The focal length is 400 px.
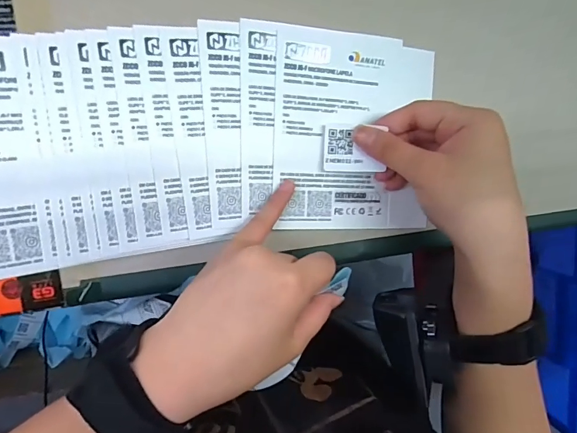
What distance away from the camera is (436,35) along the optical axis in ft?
1.653

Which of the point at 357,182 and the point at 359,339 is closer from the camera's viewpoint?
the point at 357,182

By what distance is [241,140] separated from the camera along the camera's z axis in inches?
9.35

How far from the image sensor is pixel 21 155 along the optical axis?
20.4 centimetres

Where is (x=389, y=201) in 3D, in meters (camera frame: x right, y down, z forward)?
(0.068, -0.010, 0.268)

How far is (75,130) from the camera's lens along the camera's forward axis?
0.691ft

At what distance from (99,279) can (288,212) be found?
0.129m

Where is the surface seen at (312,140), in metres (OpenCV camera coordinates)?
(0.015, -0.048, 0.249)

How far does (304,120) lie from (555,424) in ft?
1.729

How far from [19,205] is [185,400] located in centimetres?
13.1

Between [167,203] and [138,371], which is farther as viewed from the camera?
[167,203]

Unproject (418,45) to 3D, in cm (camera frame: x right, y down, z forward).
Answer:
(17.0, -22.5, 52.1)

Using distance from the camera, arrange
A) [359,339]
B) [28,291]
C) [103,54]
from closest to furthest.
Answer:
[103,54] → [28,291] → [359,339]

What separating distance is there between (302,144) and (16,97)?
156 millimetres

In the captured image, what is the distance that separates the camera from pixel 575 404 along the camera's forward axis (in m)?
0.482

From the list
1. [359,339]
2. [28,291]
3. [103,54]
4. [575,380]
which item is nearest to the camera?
[103,54]

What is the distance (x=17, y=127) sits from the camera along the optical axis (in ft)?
0.665

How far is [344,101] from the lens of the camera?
0.253 meters

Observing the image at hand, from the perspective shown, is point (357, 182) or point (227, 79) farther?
point (357, 182)

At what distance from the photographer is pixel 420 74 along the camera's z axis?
0.270 meters

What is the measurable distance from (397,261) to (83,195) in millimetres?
342

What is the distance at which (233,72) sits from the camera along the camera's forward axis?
0.233 meters

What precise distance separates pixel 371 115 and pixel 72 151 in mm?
178
